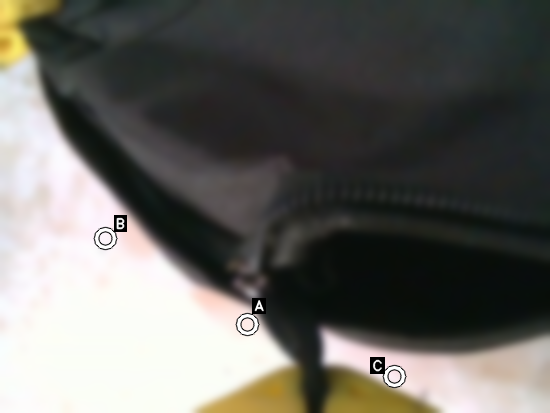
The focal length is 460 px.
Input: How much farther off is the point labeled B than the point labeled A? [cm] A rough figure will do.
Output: 8 cm
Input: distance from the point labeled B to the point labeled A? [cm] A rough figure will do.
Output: 14 cm
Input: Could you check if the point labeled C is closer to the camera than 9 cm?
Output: no
